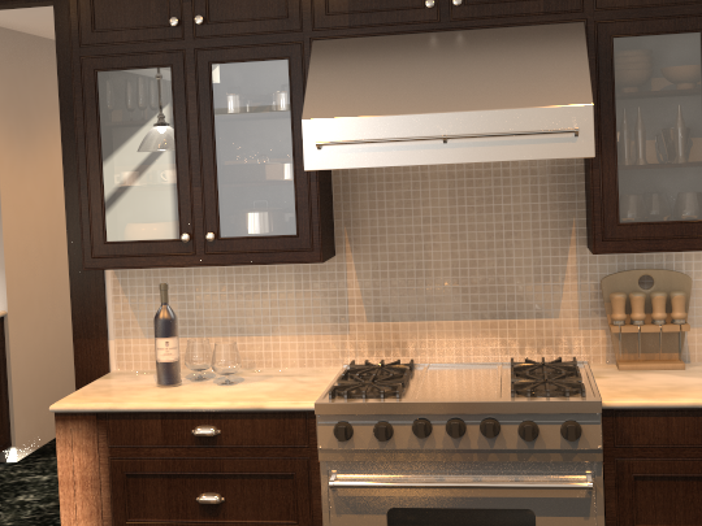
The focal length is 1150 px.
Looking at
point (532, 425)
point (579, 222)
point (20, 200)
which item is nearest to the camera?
point (532, 425)

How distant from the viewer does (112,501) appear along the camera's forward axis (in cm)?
396

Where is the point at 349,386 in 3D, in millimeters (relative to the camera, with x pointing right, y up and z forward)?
(-8, -416, 3904)

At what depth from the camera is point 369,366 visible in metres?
4.24

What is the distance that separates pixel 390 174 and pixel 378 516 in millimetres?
1272

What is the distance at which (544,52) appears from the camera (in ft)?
12.5

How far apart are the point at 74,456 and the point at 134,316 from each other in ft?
2.39

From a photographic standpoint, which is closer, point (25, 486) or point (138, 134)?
point (138, 134)

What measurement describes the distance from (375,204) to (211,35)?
2.89 ft

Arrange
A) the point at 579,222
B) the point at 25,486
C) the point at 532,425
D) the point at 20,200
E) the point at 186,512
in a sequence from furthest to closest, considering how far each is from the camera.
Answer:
the point at 20,200 > the point at 25,486 > the point at 579,222 > the point at 186,512 > the point at 532,425

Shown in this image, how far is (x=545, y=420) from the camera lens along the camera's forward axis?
368 centimetres

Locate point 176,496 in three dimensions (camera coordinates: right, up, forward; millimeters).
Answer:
(-599, -800, 3937)

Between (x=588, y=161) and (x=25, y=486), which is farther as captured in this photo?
(x=25, y=486)

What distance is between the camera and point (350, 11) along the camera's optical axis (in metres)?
4.00

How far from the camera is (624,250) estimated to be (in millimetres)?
3944

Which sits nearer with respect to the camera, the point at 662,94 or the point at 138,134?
the point at 662,94

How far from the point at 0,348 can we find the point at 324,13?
358 cm

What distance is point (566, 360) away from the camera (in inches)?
169

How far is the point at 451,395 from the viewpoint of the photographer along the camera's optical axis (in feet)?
12.5

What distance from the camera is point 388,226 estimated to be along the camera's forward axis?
4.34 metres

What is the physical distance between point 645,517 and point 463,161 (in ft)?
4.16

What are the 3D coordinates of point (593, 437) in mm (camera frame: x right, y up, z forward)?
(756, -543, 3660)

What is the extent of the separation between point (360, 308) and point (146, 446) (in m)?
0.98
